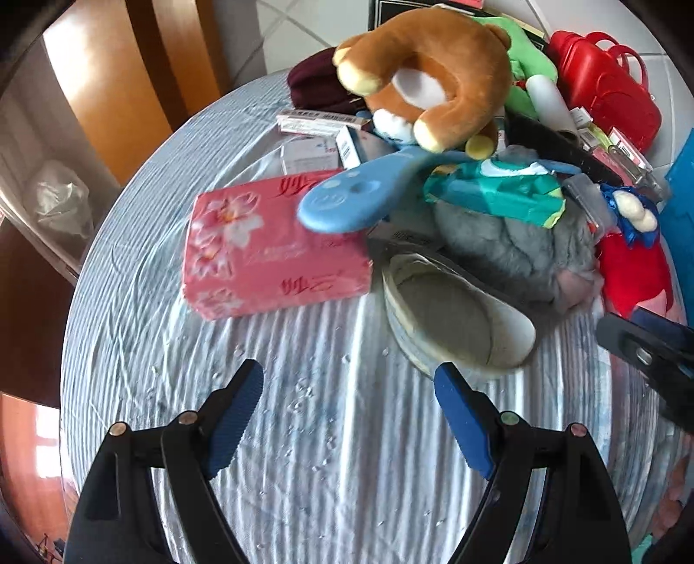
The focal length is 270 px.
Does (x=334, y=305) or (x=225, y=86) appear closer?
(x=334, y=305)

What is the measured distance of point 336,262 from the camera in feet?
0.489

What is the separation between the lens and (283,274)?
0.492 ft

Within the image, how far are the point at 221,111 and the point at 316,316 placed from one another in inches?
14.97

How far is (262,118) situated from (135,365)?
333 millimetres

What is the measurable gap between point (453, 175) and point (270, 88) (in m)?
0.399

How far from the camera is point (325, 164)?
0.704 feet

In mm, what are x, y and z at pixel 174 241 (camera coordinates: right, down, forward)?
(-161, -49, 209)

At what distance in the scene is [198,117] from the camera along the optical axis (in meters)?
0.317

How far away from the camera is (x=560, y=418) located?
0.145 metres

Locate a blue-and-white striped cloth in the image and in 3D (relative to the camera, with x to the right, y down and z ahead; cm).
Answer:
(330, 456), at (-1.0, 10.2, 14.5)

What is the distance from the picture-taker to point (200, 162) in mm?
261

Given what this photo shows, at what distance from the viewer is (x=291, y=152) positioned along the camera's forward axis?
219mm

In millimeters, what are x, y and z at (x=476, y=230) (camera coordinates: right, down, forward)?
(86, -42, 159)

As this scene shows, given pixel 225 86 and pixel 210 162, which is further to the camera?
pixel 225 86

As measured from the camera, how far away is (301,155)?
0.711 ft

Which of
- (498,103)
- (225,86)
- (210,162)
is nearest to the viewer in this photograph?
(498,103)

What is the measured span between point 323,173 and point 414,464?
7.91 inches
